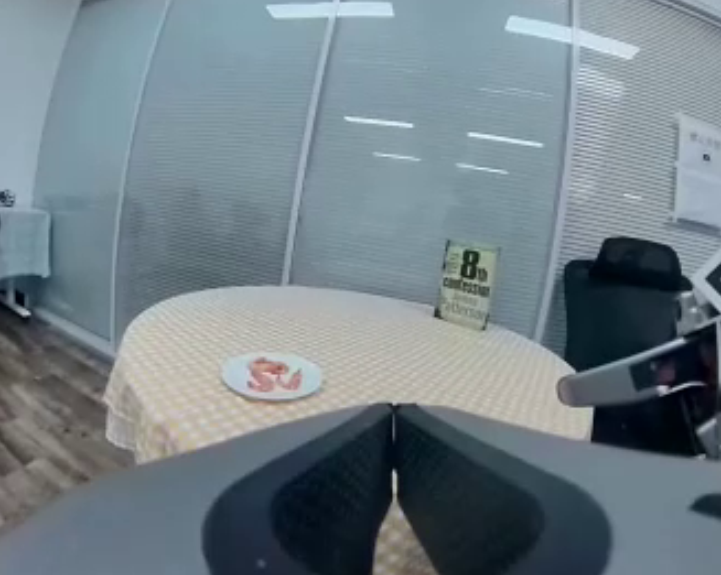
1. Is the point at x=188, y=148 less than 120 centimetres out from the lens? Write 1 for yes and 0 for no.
0
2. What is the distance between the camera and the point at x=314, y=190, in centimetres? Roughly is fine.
139
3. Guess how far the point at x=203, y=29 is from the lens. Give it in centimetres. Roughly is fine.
140
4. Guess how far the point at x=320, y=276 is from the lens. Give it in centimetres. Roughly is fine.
143
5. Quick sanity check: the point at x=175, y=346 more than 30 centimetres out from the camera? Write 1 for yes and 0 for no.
1
